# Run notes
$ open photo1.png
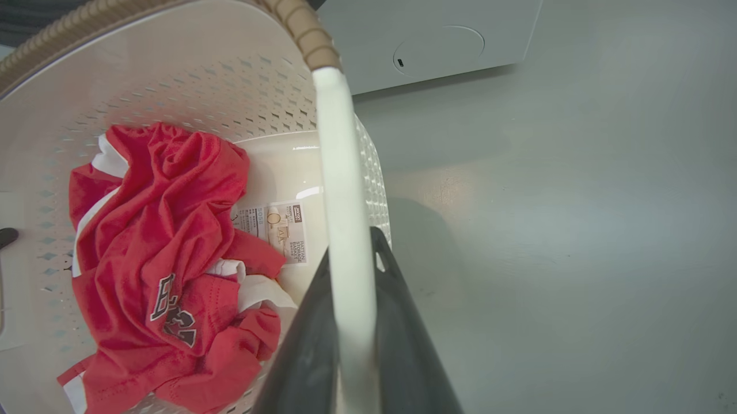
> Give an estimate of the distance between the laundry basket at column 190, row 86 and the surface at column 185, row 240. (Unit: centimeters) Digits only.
10.4
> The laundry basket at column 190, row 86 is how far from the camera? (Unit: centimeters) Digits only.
18.9
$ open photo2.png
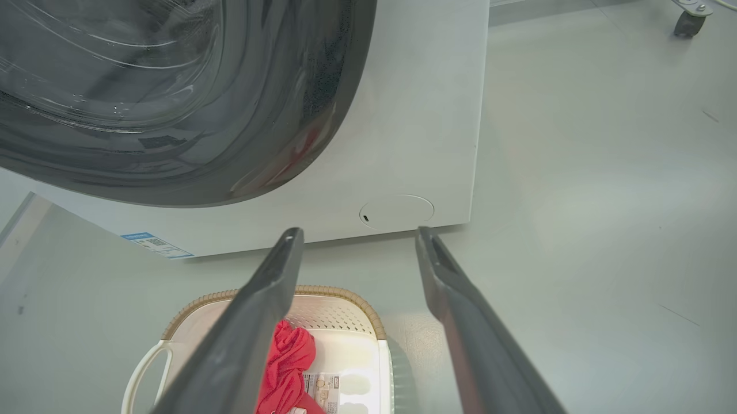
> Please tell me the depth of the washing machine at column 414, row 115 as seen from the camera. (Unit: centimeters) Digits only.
29.6
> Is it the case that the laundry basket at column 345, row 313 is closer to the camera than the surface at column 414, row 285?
Yes.
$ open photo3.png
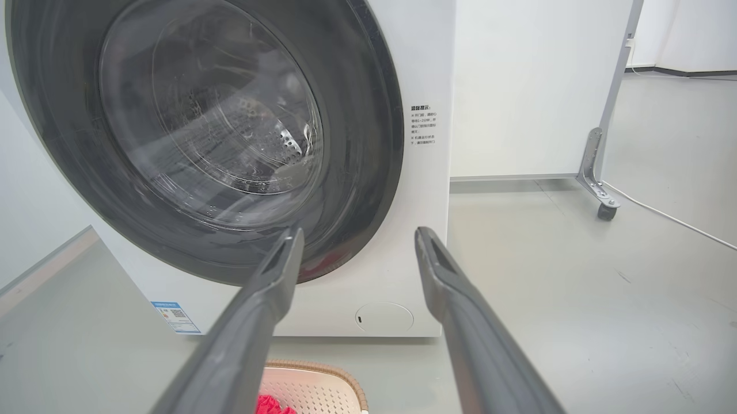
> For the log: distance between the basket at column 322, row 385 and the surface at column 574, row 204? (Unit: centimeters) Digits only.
103.2
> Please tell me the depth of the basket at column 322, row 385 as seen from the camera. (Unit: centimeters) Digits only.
44.7
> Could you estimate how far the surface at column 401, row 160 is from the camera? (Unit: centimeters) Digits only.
35.9
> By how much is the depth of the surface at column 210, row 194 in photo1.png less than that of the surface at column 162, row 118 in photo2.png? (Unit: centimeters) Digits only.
7.2
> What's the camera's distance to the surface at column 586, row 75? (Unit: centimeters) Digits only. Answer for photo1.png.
27.3
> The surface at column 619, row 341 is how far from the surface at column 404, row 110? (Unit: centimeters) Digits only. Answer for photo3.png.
66.1
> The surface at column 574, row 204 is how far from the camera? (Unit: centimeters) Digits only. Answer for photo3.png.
100.1
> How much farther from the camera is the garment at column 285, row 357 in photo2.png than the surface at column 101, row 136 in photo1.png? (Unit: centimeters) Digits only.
15.9
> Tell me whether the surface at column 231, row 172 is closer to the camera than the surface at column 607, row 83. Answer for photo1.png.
Yes.
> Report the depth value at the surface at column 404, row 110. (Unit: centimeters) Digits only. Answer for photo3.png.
34.5
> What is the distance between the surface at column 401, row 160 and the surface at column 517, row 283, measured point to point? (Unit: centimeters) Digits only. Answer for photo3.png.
57.0
